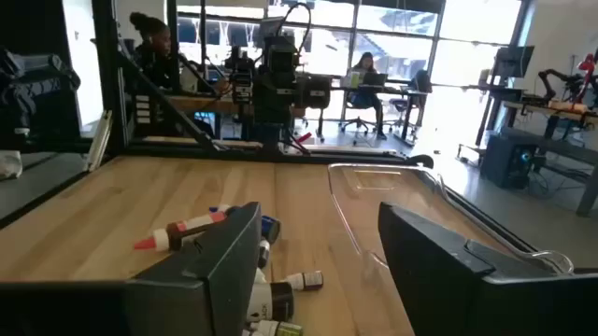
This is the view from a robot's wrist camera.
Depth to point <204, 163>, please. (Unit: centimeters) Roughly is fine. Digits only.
72
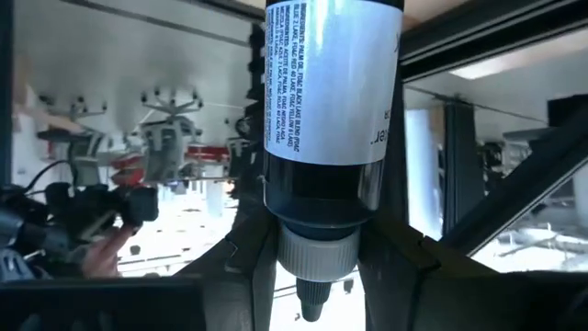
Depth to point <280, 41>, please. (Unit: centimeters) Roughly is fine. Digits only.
7
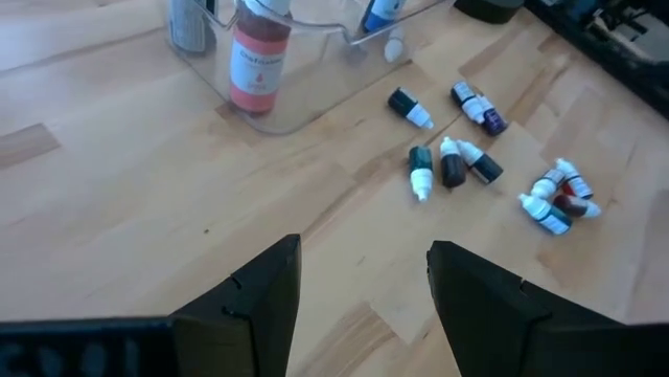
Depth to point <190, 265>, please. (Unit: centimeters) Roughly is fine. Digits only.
20
